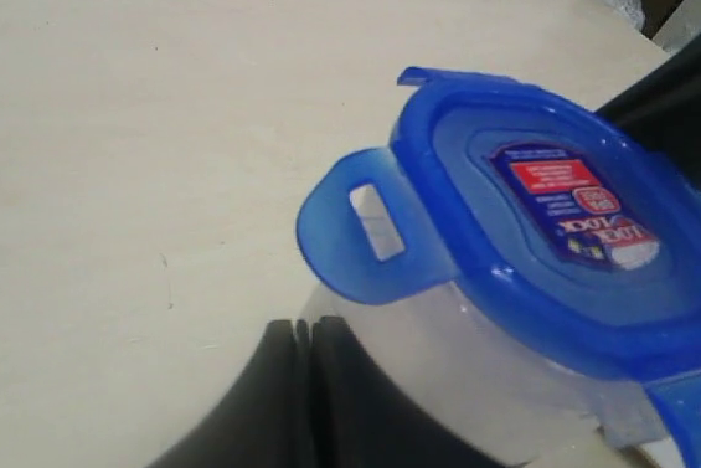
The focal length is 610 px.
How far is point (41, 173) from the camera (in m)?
0.314
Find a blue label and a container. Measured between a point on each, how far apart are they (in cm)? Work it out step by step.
Blue label: at (592, 230), depth ≈ 13.9 cm
Container: at (517, 242), depth ≈ 12.7 cm
Offset in the image plane ≈ 2.1 cm
Depth offset = 13.9 - 12.7 = 1.2 cm
Total distance = √(offset in the image plane² + depth offset²) = √(2.1² + 1.2²) = 2.4 cm
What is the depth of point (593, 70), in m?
0.730
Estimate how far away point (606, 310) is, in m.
0.122
